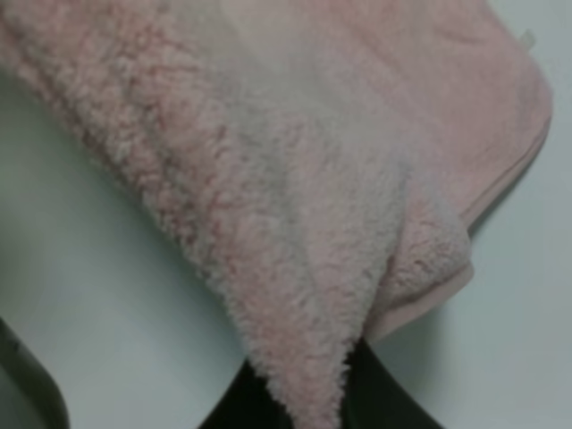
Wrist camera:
By my estimate, the spot at (482, 229) is 0.284 m from the camera.
Relative to the camera, the spot at (83, 384) sits at a depth of 0.250 m.
From the lens, the spot at (525, 256) is about 0.286 m away.
The spot at (159, 403) is at a depth of 0.254 m.
The distance between the lens and the spot at (85, 385) is 0.250 m.
